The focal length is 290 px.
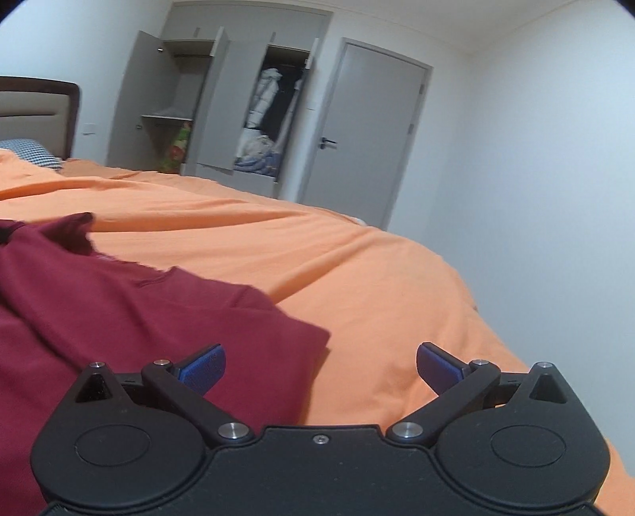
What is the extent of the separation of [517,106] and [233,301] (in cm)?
203.4

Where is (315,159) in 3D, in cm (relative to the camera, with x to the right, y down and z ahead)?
(-4.2, -100.9, 255.1)

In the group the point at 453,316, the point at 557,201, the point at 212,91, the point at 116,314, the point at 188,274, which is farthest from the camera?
the point at 212,91

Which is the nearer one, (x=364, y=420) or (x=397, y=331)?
(x=364, y=420)

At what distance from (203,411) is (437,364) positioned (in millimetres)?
89

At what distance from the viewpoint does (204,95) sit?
7.199ft

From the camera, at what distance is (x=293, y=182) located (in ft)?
8.582

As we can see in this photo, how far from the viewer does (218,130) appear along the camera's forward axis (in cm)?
239.3

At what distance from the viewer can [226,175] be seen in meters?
2.537

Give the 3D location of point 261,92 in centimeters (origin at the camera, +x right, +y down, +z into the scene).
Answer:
(-53.5, -164.3, 233.8)

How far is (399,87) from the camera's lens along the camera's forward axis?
2306mm

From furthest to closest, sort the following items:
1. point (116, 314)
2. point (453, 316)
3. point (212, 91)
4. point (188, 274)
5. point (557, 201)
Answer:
point (212, 91) → point (557, 201) → point (453, 316) → point (188, 274) → point (116, 314)

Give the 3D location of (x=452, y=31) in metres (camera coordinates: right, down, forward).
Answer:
(1.233, -2.254, 1.895)

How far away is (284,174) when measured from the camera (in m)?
2.582

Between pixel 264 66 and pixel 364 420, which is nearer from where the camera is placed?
pixel 364 420

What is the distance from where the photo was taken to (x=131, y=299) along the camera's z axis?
228 mm

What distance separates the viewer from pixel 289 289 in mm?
391

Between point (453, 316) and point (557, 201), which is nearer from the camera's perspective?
point (453, 316)

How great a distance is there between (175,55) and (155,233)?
341.6 centimetres

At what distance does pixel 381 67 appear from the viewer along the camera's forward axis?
2.227 m

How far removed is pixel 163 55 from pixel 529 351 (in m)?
4.145

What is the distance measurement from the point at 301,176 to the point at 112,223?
7.628ft

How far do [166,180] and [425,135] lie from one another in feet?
7.315
